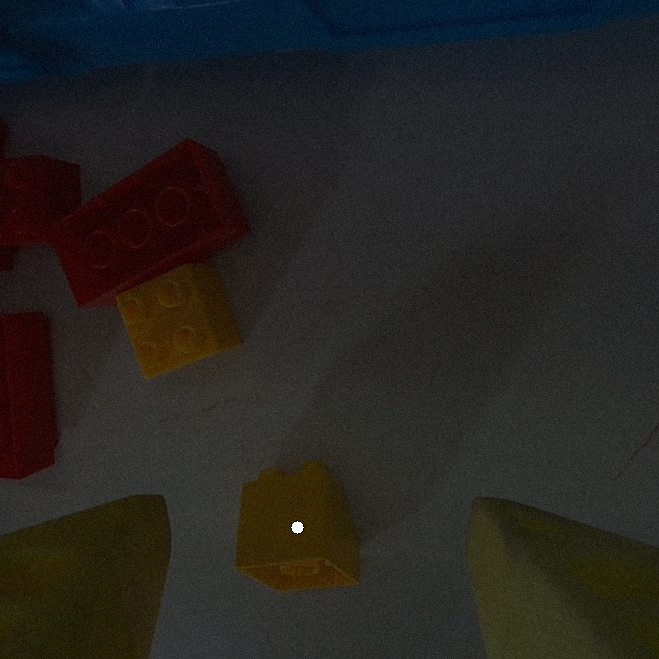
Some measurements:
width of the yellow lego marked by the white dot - 39 mm.
